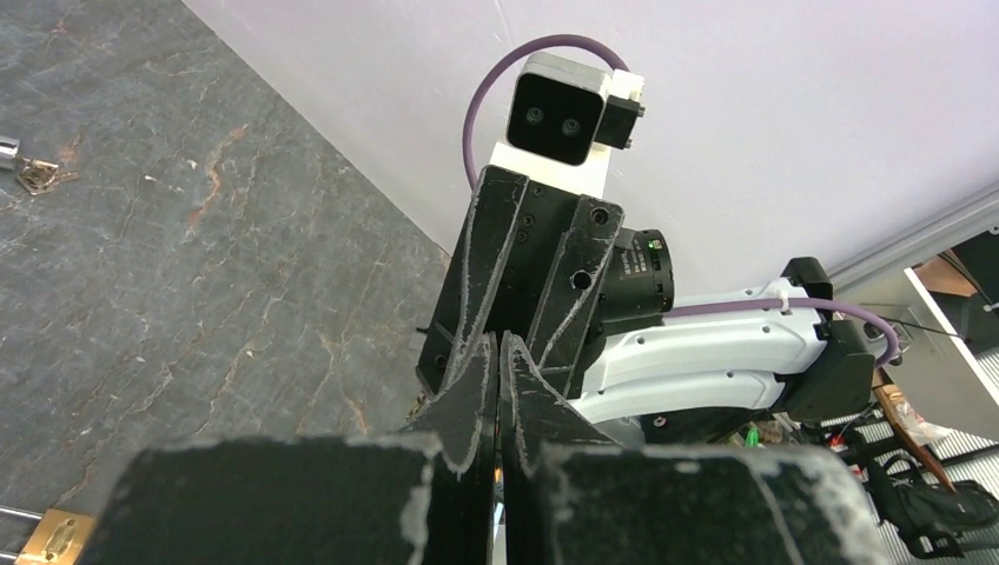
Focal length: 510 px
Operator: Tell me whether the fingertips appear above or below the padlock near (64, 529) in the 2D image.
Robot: Above
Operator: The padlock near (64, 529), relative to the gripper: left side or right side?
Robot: Left
